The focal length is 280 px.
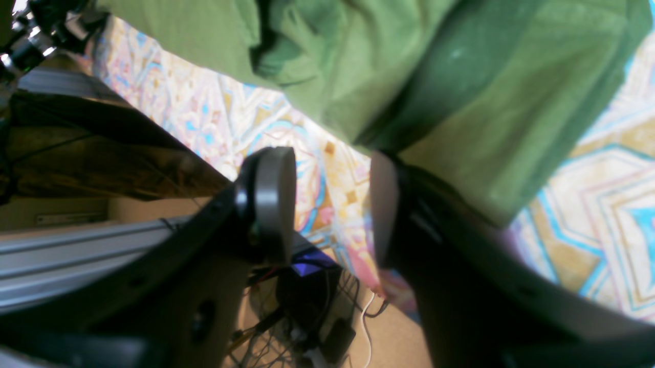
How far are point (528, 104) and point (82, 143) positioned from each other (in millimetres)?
953

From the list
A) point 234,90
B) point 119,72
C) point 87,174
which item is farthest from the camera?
point 87,174

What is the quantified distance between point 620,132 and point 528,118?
0.084 ft

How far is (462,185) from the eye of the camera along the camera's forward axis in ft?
0.369

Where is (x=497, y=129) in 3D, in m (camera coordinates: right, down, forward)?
(0.067, -0.022, 0.110)

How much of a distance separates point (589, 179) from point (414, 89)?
0.072m

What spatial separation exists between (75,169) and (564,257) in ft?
3.189

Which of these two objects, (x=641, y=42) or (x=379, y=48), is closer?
(x=641, y=42)

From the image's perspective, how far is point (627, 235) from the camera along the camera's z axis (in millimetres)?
90

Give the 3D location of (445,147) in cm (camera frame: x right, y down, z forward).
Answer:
(5.1, -1.6, 12.0)

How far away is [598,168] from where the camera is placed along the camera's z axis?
0.093 metres

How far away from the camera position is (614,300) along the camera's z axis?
9.3 centimetres

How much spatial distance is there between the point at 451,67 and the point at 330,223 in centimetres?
10.0

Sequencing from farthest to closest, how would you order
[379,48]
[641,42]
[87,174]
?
[87,174] > [379,48] > [641,42]

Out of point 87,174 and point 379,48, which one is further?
point 87,174

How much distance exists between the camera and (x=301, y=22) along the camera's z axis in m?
0.155

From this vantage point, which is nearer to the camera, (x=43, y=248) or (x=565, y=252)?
(x=565, y=252)

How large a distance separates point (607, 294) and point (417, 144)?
0.084 meters

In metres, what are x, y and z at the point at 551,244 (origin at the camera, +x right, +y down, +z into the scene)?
(0.083, 0.022, 0.102)

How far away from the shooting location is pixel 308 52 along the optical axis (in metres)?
0.157

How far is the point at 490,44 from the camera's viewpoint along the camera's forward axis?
0.353ft

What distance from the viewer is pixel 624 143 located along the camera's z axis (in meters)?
0.089

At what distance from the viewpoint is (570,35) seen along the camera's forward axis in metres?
0.093
